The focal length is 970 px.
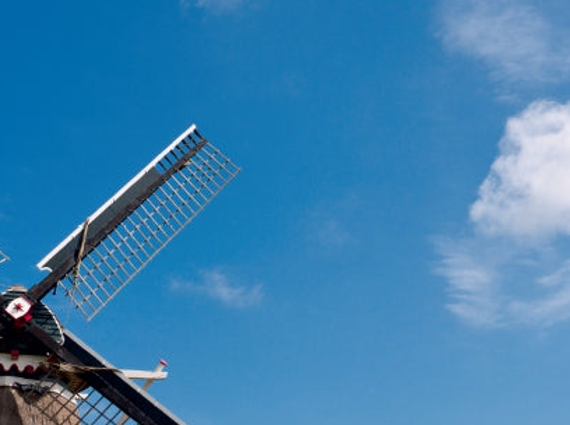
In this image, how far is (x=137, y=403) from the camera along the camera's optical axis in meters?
29.3

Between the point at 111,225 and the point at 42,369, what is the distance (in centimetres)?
579

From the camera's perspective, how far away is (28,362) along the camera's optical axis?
1126 inches

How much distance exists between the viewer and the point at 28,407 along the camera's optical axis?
28347mm

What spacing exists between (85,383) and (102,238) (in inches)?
202

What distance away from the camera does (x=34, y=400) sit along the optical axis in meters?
28.5

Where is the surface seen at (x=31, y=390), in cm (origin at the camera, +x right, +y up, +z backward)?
(-763, -536, -2851)

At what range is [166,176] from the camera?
34.9 m

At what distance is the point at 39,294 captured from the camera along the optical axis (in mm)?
29598

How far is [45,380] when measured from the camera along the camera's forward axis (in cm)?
2878

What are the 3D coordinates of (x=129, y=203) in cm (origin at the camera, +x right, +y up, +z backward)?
(-539, 30, -3336)

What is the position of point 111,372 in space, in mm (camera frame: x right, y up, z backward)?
(-5350, -4919, -29254)

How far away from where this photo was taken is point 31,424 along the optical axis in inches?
1107

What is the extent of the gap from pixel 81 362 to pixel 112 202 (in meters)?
6.15

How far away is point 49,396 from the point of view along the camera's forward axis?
94.7 feet
